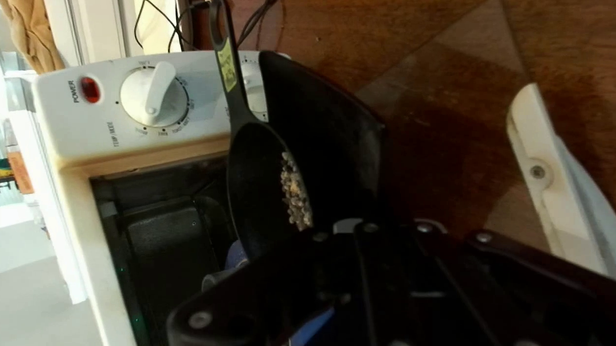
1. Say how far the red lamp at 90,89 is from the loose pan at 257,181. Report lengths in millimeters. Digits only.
114
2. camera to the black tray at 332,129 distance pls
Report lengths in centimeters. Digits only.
16.7
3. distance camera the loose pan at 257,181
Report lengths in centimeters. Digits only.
22.6
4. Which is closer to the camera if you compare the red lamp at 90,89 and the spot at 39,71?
red lamp at 90,89
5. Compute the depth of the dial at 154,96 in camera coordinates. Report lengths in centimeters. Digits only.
21.7
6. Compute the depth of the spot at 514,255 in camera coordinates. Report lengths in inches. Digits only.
4.3
